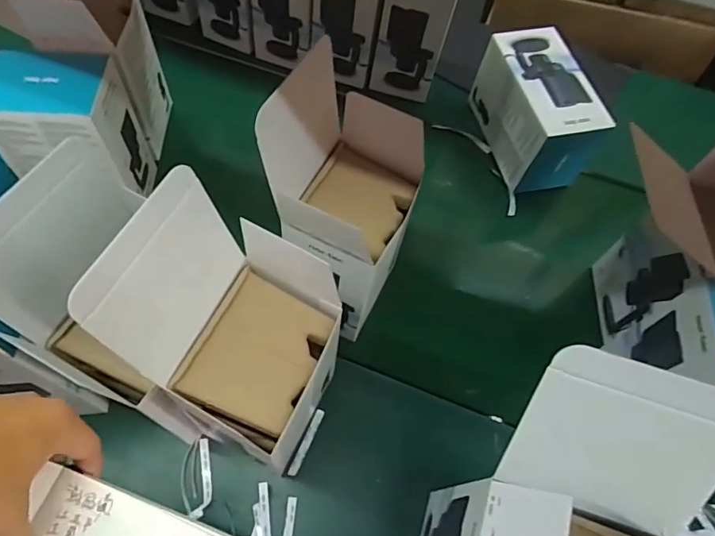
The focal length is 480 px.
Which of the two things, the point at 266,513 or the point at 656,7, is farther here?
the point at 656,7

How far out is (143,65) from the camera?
0.735 m

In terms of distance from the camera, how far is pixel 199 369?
1.470ft

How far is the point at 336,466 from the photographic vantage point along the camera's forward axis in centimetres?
60.8

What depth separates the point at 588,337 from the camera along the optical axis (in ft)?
2.520

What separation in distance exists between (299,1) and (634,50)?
739mm

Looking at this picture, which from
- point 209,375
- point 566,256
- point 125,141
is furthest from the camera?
point 566,256

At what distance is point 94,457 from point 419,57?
80.1 cm

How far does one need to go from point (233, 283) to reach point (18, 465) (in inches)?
9.83

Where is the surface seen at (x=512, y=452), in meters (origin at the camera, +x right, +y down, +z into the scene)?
(0.122, 0.146, 0.389)

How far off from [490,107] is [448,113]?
84mm

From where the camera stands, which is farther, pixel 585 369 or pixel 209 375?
pixel 209 375

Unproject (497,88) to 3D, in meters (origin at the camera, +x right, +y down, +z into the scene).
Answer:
(0.243, -0.313, 0.844)

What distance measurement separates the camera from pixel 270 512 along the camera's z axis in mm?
581

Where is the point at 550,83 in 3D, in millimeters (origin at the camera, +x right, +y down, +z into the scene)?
(305, -292, 770)

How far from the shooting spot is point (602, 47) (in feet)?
3.590

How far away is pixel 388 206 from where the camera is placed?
558 mm

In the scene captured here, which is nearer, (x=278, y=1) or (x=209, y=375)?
(x=209, y=375)

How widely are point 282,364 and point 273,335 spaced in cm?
3.0

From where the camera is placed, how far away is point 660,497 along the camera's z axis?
0.377 meters

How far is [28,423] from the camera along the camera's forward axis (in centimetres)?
25.6

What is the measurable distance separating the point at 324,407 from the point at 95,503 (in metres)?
0.369

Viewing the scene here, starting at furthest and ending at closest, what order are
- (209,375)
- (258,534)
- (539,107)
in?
(539,107) → (258,534) → (209,375)
